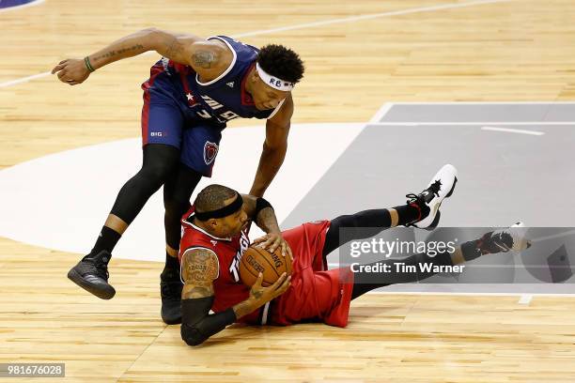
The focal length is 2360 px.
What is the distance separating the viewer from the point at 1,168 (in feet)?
64.7

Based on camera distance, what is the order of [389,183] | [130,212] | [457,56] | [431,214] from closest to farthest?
[130,212] → [431,214] → [389,183] → [457,56]

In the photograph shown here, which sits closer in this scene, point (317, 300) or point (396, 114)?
point (317, 300)

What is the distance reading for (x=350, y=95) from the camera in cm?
2387

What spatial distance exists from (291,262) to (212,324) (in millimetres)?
696

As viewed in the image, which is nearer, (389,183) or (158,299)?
(158,299)

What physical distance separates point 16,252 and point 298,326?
3415 mm

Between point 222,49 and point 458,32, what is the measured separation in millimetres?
17146

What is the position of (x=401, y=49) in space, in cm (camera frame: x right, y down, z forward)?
(135, -169, 2801)

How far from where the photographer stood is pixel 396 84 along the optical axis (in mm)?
24695

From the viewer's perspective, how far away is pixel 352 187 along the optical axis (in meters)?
18.0

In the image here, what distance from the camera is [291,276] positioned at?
1273 cm

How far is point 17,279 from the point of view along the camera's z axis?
47.8ft

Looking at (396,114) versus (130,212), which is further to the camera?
(396,114)

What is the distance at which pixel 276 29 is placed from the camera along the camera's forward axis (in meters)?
30.7

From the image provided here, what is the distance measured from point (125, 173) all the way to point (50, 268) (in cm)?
430

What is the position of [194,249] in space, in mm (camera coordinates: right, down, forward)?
(-483, 298, 12210)

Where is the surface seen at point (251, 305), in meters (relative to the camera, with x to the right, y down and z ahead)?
(-0.19, 0.59, 12.16)

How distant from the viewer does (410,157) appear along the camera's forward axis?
1937 centimetres

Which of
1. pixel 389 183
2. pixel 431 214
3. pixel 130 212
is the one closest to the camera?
pixel 130 212

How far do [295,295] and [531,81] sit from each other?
1213 cm

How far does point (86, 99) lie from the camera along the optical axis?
24312 mm

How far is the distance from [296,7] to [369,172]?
52.3 ft
